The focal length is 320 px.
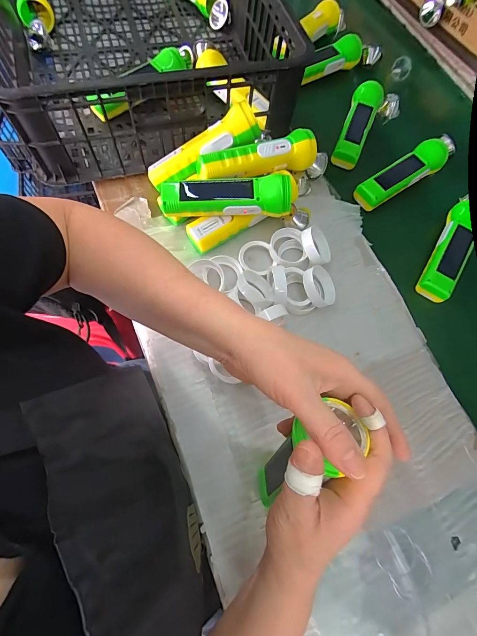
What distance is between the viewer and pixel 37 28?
1.589ft

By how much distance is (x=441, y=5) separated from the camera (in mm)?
520

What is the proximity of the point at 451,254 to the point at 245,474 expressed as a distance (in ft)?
1.24

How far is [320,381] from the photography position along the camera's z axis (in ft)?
0.72

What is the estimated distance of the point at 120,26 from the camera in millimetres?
548

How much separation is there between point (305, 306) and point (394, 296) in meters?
0.12

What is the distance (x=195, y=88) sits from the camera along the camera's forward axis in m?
0.37

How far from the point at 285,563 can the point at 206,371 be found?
20.1 centimetres

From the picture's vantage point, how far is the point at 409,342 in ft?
1.28

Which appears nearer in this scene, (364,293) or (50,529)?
(50,529)

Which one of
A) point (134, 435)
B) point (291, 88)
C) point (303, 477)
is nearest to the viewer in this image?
point (303, 477)

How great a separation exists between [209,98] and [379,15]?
41.7cm

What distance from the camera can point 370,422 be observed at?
0.21 meters

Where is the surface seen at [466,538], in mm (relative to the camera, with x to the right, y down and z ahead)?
(235, 227, 326)

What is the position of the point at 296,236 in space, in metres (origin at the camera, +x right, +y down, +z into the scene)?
(0.077, -0.110, 0.425)

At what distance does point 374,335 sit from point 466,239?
17.9 cm

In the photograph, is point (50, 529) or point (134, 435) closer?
point (50, 529)

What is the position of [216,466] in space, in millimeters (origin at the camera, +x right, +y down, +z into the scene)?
(-23, 160, 340)

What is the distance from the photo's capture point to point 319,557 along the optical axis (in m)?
0.21

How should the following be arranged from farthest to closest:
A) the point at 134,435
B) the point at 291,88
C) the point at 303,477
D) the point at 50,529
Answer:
the point at 291,88
the point at 134,435
the point at 303,477
the point at 50,529

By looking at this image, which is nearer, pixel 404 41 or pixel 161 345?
pixel 161 345

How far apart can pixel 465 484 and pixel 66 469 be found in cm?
39.2

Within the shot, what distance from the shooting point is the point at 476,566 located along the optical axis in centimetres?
31.8
